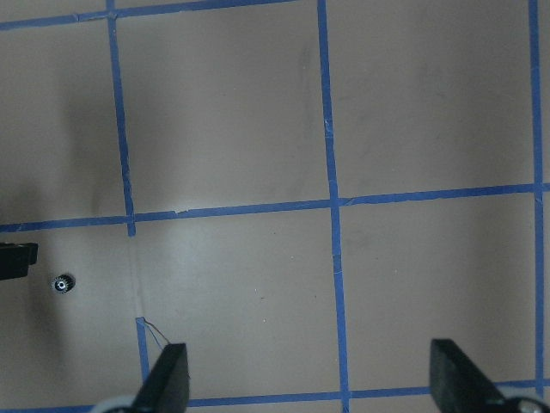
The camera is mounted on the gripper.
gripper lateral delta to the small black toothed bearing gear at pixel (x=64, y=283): 27.3 cm left
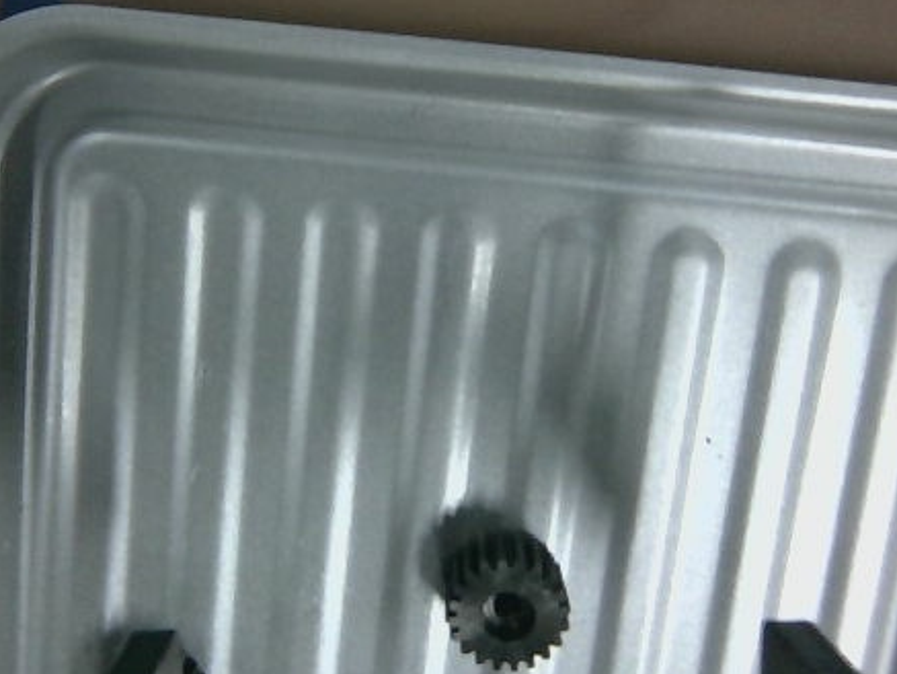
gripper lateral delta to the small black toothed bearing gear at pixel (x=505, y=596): 0.8 cm right
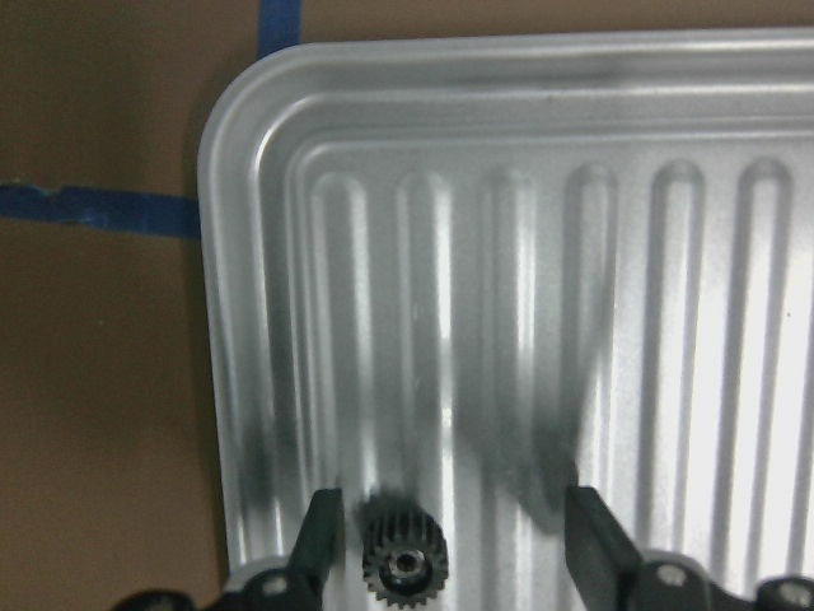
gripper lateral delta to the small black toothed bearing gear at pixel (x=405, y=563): 1.3 cm left
